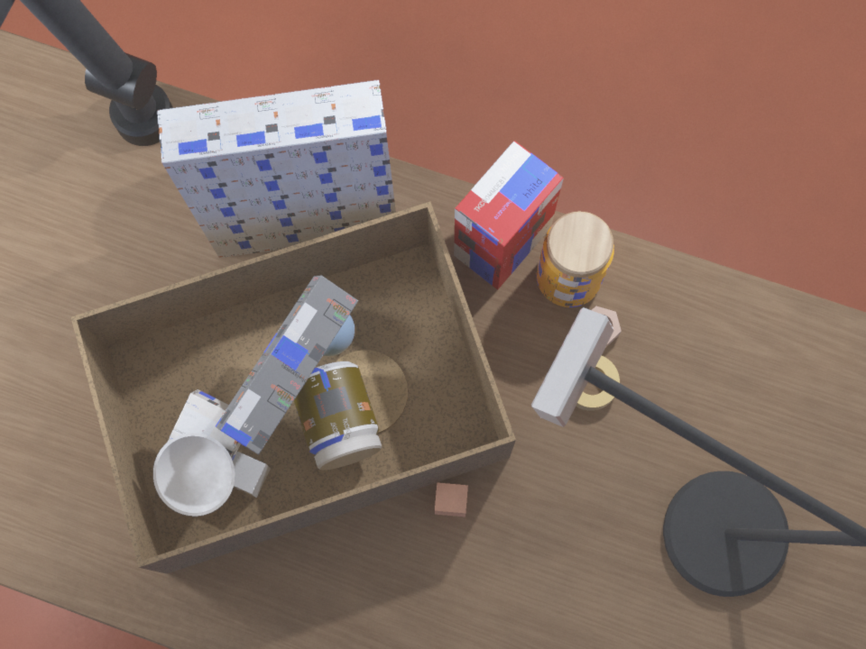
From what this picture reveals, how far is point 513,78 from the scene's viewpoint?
2.17 m

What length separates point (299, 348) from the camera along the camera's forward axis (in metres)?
1.19

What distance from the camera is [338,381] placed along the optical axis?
1226 mm

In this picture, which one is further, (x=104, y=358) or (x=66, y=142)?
(x=66, y=142)

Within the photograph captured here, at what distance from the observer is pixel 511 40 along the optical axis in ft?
7.19

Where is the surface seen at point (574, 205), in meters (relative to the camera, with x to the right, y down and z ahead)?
(0.247, -0.209, 2.109)

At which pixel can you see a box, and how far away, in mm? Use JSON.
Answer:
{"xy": [286, 363], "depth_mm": 1183}

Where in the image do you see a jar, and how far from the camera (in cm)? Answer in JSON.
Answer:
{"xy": [337, 415], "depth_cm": 121.5}

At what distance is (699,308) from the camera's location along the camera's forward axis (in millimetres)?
1323

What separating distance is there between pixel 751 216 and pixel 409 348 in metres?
1.00

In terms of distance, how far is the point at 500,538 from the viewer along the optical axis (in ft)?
4.14

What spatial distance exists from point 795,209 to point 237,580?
1.28 meters

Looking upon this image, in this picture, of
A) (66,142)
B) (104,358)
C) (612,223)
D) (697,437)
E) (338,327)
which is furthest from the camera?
(612,223)

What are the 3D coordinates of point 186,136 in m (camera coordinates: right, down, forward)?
(-0.222, -0.169, 1.081)

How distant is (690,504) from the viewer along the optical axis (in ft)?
4.11

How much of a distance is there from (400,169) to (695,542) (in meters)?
0.52

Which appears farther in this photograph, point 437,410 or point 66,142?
point 66,142

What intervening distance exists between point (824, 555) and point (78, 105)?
96.6cm

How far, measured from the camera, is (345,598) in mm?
1250
